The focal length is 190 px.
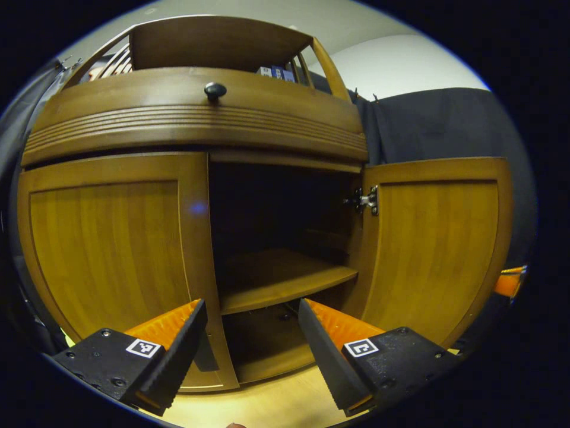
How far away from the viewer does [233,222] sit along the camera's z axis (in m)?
0.460

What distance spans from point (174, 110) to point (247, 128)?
0.270 feet

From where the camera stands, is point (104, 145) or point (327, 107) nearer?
point (104, 145)

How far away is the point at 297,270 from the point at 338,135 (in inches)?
10.57

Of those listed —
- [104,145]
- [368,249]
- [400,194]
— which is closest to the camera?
[104,145]

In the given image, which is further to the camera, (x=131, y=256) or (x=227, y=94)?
(x=227, y=94)

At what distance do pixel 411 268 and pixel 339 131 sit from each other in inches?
10.07

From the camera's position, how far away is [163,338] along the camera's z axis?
0.067 metres

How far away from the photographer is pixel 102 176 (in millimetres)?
111

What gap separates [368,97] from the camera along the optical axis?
99.3cm

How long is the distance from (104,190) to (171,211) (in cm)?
7.6

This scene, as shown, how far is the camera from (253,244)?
483 mm

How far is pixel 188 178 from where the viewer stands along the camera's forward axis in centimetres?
16.0

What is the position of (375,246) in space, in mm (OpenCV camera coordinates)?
(151, 59, 285)

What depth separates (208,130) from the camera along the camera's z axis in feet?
0.535

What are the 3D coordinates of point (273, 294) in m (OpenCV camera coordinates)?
(-0.013, 0.128, 0.245)

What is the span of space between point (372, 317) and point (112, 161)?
18.08 inches

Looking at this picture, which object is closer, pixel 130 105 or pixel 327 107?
pixel 130 105

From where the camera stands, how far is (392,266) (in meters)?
0.259

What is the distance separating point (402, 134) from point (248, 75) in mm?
1033

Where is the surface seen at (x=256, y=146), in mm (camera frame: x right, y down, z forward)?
(-29, -84, 193)

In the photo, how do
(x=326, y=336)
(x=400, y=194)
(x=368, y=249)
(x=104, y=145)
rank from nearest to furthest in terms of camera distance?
(x=326, y=336) < (x=104, y=145) < (x=400, y=194) < (x=368, y=249)

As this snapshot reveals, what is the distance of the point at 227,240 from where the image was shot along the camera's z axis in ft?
1.501
